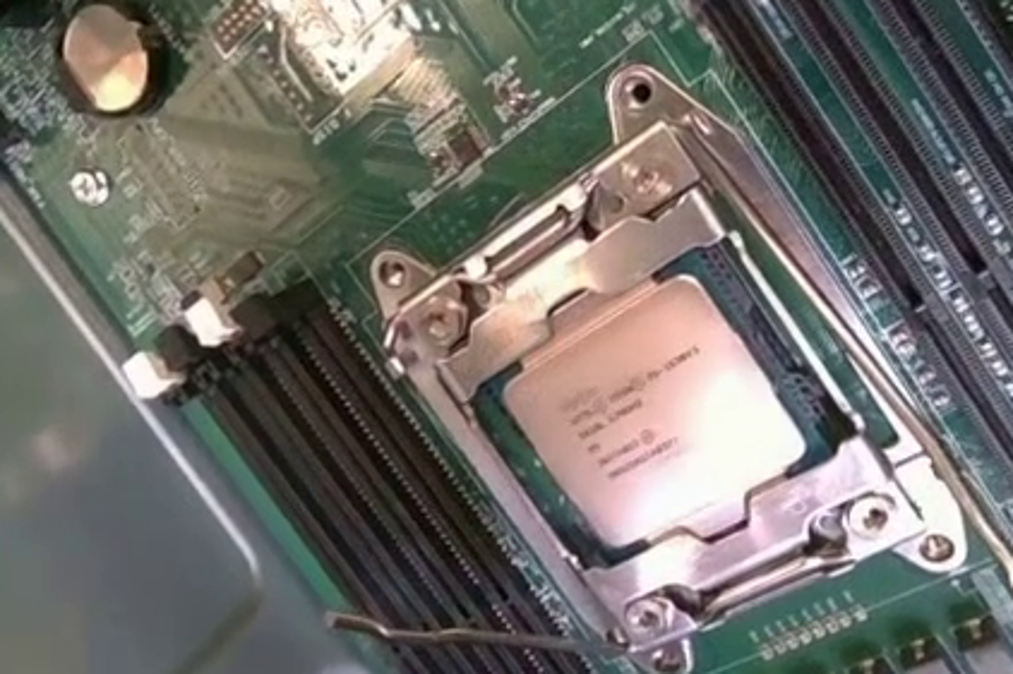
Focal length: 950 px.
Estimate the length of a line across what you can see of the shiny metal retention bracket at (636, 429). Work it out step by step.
Physical size ≈ 7.6 cm
Opposite edges: (513, 521), (834, 285)
Size in the image = √((834 − 513)² + (521 − 285)²) = 398 px
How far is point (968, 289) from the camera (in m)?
0.149
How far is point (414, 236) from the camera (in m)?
0.181
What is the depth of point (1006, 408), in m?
0.154
